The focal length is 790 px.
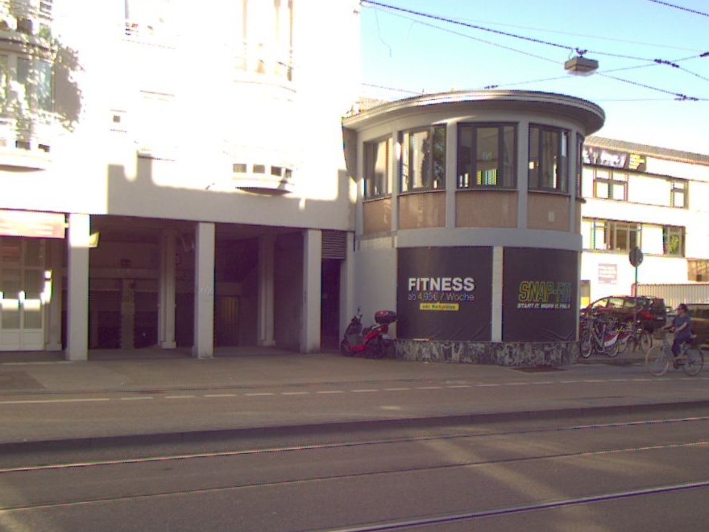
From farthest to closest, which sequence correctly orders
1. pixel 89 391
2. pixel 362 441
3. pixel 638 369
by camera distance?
pixel 638 369 → pixel 89 391 → pixel 362 441

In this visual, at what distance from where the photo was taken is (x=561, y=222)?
2128 centimetres

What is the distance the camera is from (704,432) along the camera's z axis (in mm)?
9931

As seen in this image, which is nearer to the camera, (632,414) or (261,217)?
(632,414)

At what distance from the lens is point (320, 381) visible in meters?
15.4

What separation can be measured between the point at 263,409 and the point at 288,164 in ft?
42.9

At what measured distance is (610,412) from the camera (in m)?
11.5

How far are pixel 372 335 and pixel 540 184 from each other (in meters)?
5.77

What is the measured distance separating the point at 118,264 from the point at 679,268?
38633 millimetres

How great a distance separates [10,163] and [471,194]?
1128cm

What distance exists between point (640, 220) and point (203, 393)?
43.8 m

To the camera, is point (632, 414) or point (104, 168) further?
point (104, 168)

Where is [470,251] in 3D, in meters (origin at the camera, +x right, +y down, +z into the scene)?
(2.96, -0.35, 20.47)

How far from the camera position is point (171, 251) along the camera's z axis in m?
28.0

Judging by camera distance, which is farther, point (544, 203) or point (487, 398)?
point (544, 203)

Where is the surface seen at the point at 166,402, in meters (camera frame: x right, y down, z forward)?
(-2.72, 1.89, 11.26)

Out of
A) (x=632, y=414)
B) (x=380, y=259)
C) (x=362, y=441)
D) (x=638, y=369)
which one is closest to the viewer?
(x=362, y=441)

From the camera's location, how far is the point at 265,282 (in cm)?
2508

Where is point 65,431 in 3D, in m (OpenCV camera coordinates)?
(-3.07, 1.69, 8.25)

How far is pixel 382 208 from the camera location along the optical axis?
22135 mm

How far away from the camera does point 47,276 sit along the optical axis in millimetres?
21492

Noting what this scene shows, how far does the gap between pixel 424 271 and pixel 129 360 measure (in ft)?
25.7

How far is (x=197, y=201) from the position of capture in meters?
20.9
